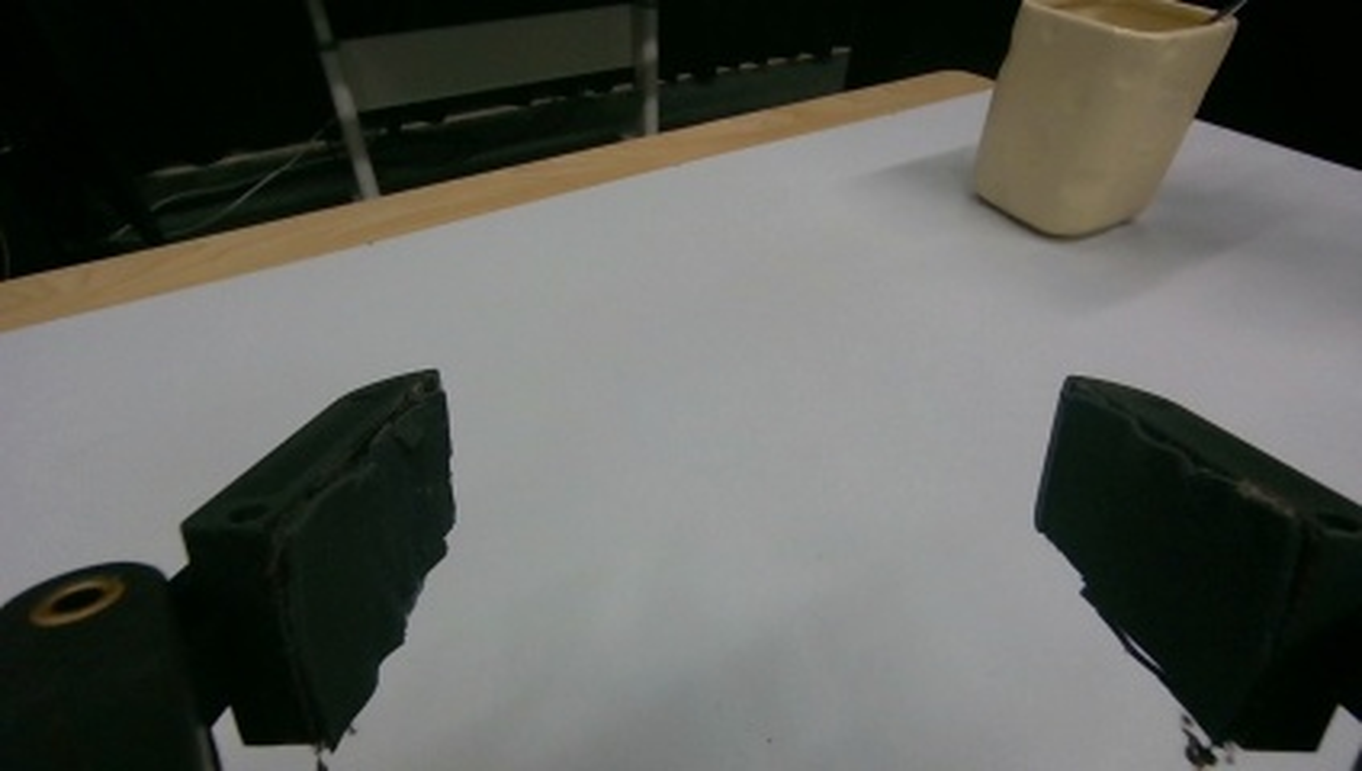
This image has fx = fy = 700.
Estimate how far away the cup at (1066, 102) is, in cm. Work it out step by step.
True size ≈ 10.1 cm
Edge pixels: (996, 80), (1180, 138)
Apparent size = √((1180 - 996)² + (138 - 80)²) = 193 px
Distance from the camera = focal length · true size / apparent size = 700 · 10.1 / 193 = 36.6 cm
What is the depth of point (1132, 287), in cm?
36.3
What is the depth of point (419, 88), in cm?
159.8
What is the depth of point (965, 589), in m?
0.225
